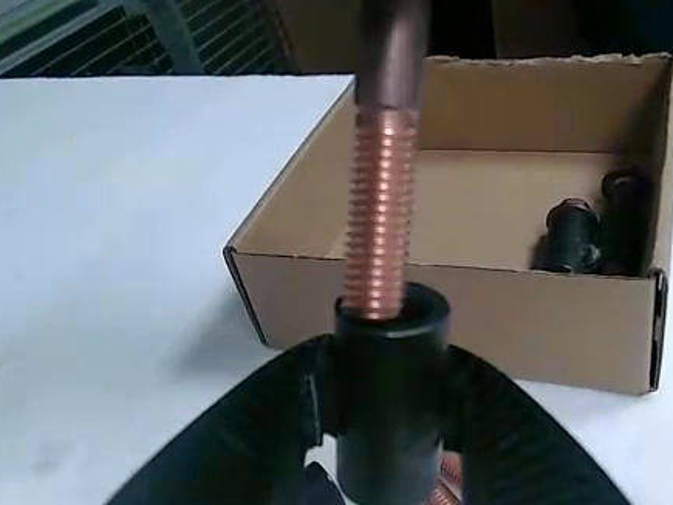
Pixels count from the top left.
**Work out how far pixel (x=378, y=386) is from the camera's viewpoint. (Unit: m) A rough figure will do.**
About 0.11 metres.

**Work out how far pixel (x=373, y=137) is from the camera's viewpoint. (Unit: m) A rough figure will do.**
About 0.11 metres.

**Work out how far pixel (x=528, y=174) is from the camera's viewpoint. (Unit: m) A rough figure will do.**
About 0.34 metres.

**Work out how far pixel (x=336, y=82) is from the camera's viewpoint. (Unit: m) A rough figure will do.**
About 0.49 metres.

